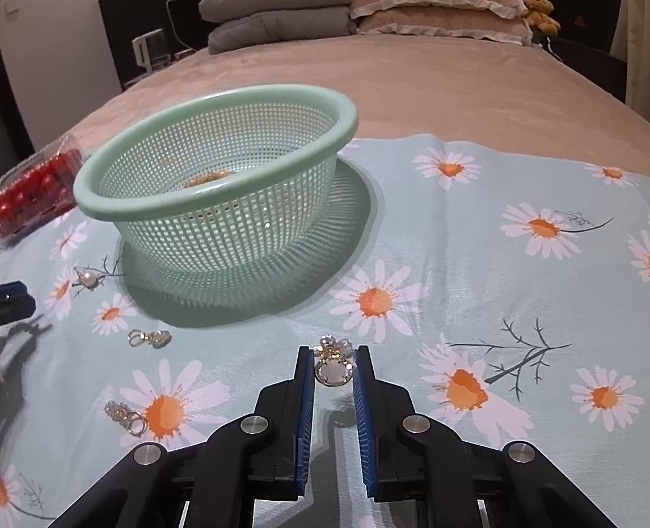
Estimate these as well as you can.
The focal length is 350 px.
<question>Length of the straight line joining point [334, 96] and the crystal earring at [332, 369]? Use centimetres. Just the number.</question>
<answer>20.9</answer>
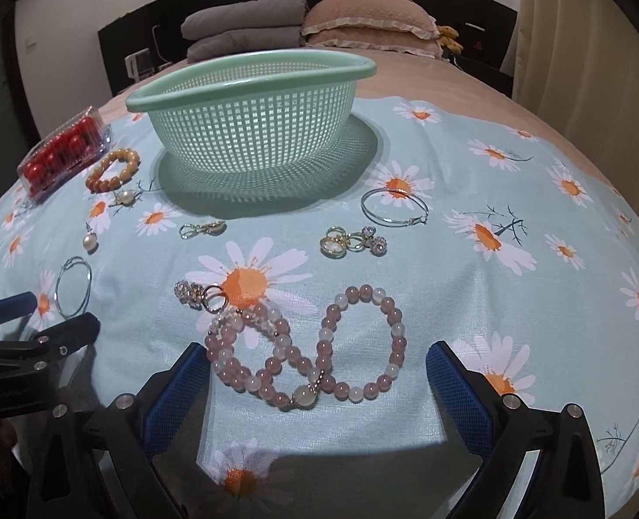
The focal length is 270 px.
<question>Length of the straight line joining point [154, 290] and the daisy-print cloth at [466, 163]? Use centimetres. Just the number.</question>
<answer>25.6</answer>
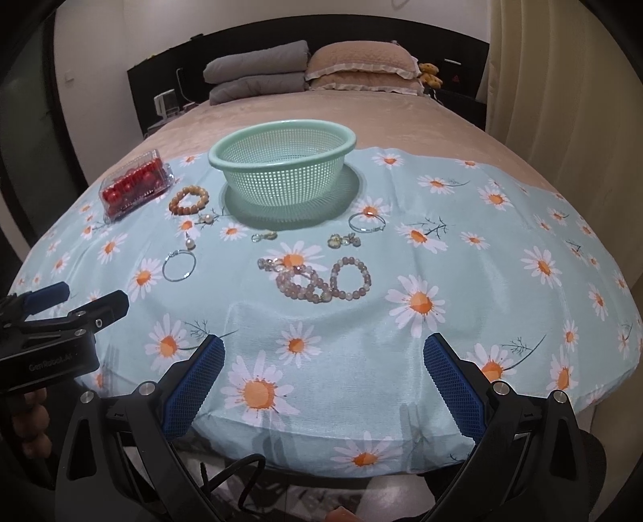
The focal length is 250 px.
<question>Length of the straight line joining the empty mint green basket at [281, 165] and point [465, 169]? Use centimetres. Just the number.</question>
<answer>35.6</answer>
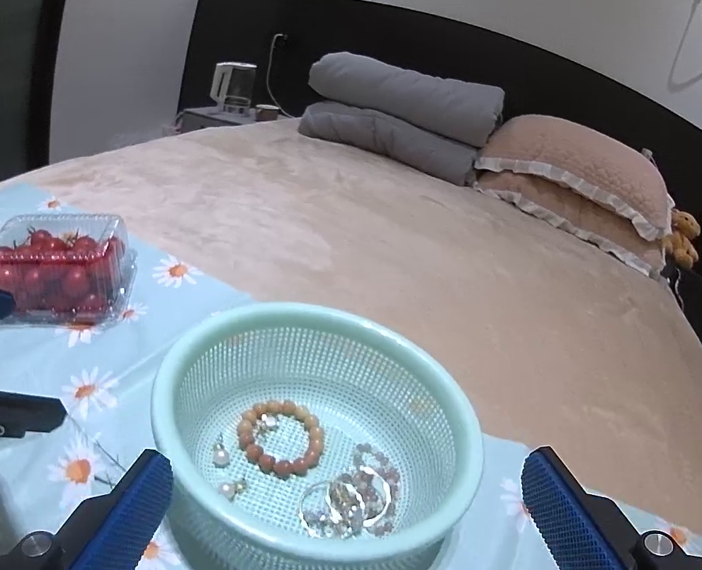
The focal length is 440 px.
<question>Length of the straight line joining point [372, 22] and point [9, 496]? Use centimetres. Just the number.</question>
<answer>195.4</answer>
